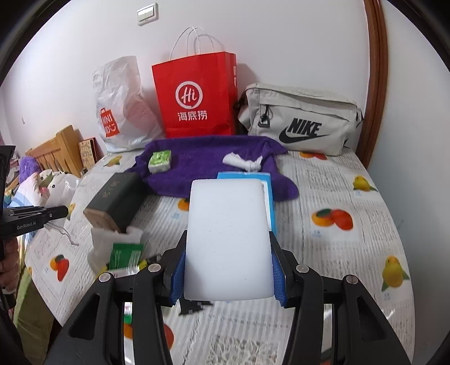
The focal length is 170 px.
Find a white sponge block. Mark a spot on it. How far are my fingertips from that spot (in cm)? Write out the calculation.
Where the fingertips would meet: pixel (230, 238), depth: about 12.9 cm
White sponge block: pixel (228, 238), depth: about 10.2 cm
Forward = object depth - fingertip depth = 10.2 - 12.9 = -2.7 cm
Right of the fingertips: about -0.1 cm
Down from the fingertips: about -0.8 cm
Total distance = sqrt(forward^2 + right^2 + down^2) = sqrt((-2.7)^2 + (-0.1)^2 + (-0.8)^2) = 2.8 cm
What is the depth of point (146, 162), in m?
0.416
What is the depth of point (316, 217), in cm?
27.5
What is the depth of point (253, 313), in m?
0.169
